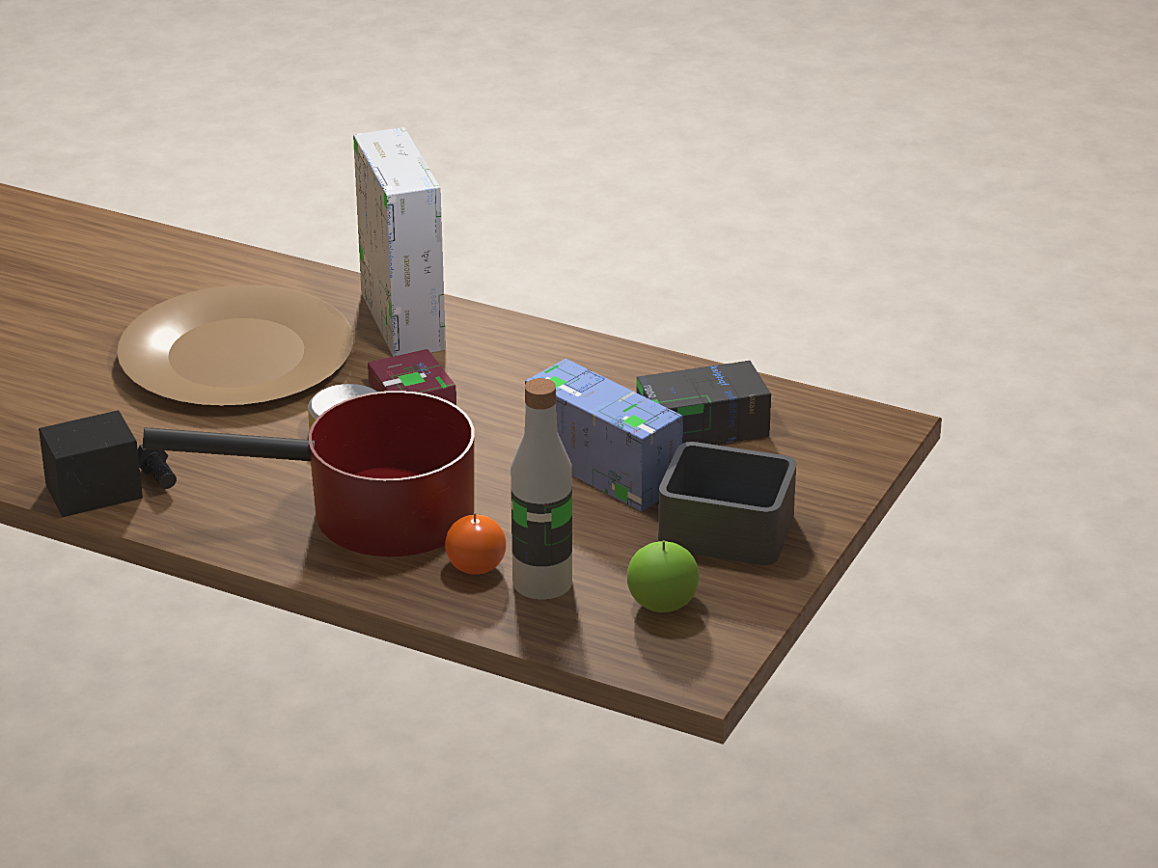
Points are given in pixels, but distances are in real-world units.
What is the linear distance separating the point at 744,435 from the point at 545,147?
84.01 inches

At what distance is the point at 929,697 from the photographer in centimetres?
366.9

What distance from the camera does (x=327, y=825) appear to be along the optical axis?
3.45 metres

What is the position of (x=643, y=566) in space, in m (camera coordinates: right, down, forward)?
(0.063, 0.130, 2.689)

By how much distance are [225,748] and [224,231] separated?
1.41m

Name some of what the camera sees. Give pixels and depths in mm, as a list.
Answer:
- bolt [156, 466]: 2900 mm
- bottle [541, 501]: 2676 mm

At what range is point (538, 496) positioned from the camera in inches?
105.24

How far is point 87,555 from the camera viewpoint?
3.95m

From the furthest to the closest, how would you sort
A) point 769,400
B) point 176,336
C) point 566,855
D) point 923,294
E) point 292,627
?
1. point 923,294
2. point 292,627
3. point 566,855
4. point 176,336
5. point 769,400

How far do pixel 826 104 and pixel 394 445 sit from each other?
7.996 ft

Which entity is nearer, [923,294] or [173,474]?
[173,474]

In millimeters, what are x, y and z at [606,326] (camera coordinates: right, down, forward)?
(45, -176, 4490)

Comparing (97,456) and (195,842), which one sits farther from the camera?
(195,842)

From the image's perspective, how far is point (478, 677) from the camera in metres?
3.71

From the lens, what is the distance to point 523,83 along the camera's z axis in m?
5.26

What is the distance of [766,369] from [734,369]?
1379 millimetres

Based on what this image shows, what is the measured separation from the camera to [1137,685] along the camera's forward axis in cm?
369.0

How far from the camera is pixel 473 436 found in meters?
2.82
